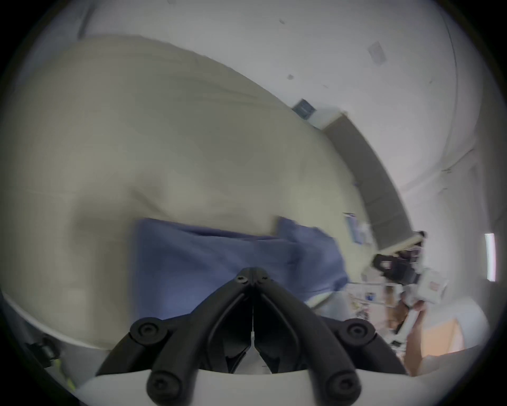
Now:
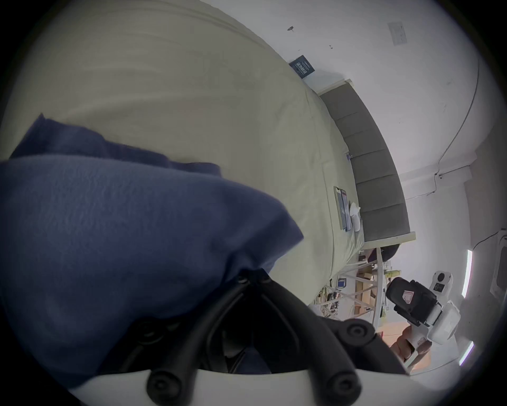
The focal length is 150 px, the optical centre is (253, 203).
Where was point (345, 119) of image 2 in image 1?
[347, 151]
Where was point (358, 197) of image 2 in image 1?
[368, 215]
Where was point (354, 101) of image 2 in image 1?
[351, 132]
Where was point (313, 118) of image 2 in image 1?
[323, 169]
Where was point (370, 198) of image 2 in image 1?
[377, 213]
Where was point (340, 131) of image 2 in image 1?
[345, 162]
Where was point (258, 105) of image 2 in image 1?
[296, 187]
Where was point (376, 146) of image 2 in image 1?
[375, 169]
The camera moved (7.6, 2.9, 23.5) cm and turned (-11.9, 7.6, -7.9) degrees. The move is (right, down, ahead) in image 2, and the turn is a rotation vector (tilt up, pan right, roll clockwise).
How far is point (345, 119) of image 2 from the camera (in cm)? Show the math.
Same point in image 1: (347, 151)
Lens distortion: too large to triangulate
Depth ≈ 78.7 cm
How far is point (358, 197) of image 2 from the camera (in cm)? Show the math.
Same point in image 1: (368, 215)
Lens distortion: too large to triangulate
Depth ≈ 71.5 cm
